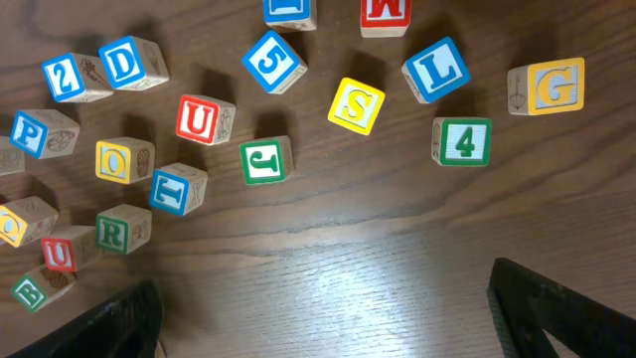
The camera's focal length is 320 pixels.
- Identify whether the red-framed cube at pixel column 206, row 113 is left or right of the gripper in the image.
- Left
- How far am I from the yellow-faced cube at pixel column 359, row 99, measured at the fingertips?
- ~0.145 m
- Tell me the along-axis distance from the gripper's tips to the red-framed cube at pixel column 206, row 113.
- ~0.153 m
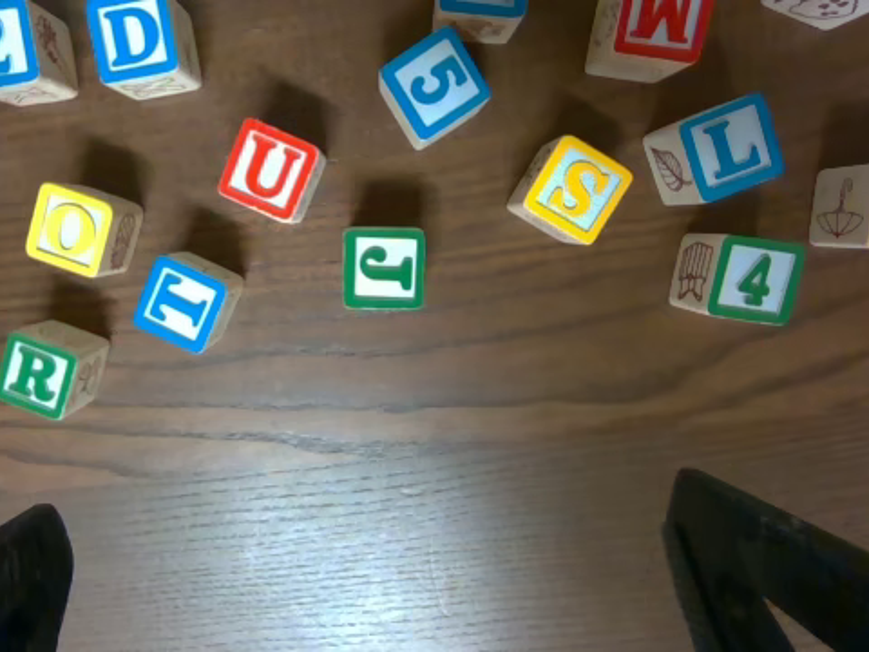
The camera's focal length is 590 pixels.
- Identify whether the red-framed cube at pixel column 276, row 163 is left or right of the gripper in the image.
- Left
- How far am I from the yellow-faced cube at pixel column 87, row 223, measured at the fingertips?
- ~0.177 m
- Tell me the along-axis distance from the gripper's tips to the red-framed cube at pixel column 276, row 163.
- ~0.148 m
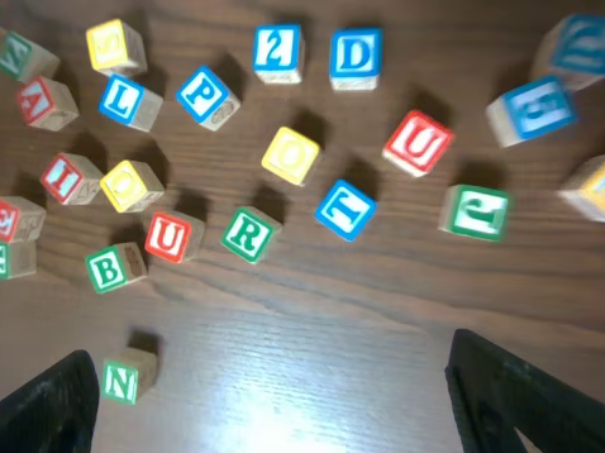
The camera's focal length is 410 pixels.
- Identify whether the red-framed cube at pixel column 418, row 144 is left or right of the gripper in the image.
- Right
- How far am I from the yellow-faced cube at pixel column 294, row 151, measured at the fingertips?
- ~0.197 m
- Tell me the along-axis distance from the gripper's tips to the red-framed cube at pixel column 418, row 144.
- ~0.180 m
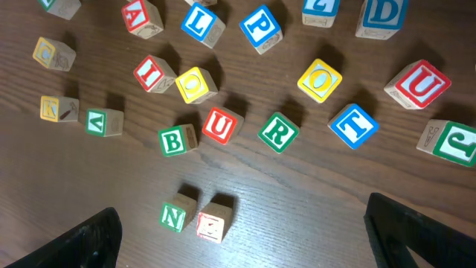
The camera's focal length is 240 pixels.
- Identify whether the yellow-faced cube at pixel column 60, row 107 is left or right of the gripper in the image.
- Left
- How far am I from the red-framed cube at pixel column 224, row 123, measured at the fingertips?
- ~0.157 m
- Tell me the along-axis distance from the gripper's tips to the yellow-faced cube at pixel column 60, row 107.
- ~0.218 m
